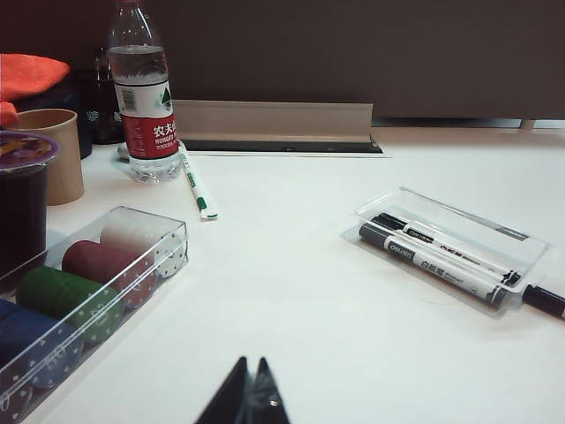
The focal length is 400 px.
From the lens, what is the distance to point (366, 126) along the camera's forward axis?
69.8cm

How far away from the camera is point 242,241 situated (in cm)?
40.7

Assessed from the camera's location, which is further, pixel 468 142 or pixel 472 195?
pixel 468 142

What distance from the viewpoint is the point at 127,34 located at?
0.431 m

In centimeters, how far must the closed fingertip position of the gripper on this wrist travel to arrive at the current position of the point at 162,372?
20.1

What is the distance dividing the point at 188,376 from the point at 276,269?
12.8 cm

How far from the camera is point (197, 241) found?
0.404 m

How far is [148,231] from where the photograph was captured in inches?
13.52

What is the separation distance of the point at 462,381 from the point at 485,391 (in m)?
0.015

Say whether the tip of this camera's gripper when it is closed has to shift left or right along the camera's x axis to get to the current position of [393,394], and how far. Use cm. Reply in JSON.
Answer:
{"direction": "right", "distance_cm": 7.5}

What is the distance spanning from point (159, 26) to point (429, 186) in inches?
18.87

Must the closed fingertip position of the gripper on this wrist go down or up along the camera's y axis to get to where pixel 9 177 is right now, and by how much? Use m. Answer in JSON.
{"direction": "up", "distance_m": 0.063}

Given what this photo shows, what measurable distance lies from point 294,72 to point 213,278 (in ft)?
1.467

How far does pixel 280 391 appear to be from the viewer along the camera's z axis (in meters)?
0.258

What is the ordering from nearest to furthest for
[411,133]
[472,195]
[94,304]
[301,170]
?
[94,304]
[472,195]
[301,170]
[411,133]

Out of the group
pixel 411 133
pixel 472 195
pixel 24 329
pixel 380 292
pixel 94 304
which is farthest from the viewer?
pixel 411 133

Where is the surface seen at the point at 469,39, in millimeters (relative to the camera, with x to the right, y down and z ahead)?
(296, -287, 666)

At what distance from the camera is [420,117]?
0.735m

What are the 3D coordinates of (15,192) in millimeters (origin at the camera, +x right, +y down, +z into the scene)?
(-202, -15, 296)

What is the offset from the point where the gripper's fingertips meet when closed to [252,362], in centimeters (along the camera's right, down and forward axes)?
(-1.7, 6.5, 18.2)

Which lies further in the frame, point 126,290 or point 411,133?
point 411,133

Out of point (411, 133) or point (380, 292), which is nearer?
point (380, 292)

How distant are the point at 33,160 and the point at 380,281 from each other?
0.293 metres

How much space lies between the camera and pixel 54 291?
0.917 feet

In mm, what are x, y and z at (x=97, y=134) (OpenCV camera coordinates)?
(-303, -123, 635)

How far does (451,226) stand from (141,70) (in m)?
0.370

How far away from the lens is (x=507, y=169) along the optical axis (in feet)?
1.944
